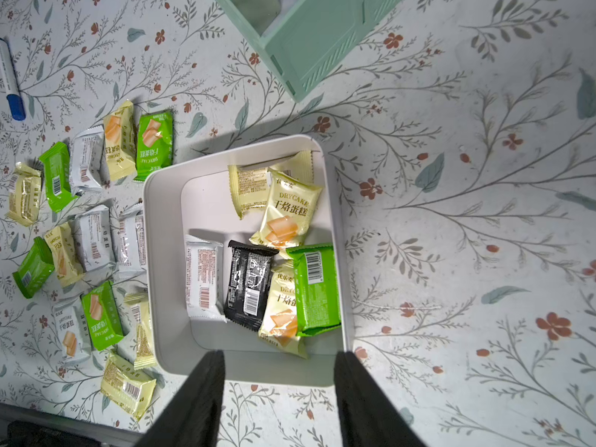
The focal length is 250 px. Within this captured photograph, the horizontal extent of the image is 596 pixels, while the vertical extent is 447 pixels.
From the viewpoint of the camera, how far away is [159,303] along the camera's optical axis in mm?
249

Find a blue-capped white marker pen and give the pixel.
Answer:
(7, 76)

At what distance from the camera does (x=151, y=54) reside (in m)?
0.319

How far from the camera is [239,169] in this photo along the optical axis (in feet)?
0.840

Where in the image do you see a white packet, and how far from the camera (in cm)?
[203, 281], 27.1 cm

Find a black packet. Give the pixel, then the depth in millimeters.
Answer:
(250,288), 252 millimeters

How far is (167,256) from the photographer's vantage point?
268mm

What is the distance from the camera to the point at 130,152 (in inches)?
12.08

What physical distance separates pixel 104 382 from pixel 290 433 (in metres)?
0.247

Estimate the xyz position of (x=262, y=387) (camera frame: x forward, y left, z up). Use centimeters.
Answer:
(26.8, 3.8, -16.1)

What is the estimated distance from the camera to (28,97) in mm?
394

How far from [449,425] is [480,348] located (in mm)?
67

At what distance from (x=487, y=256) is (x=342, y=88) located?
18.8 cm

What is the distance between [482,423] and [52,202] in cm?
56.3

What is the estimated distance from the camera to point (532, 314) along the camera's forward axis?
207 mm

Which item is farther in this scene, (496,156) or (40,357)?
(40,357)

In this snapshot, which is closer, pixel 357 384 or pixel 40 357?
pixel 357 384

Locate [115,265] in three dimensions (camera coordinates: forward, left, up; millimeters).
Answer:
(335, 253, -54)

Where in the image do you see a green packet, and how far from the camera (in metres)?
(317, 288), 0.220 metres

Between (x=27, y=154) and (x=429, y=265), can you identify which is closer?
(x=429, y=265)

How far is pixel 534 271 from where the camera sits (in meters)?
0.207
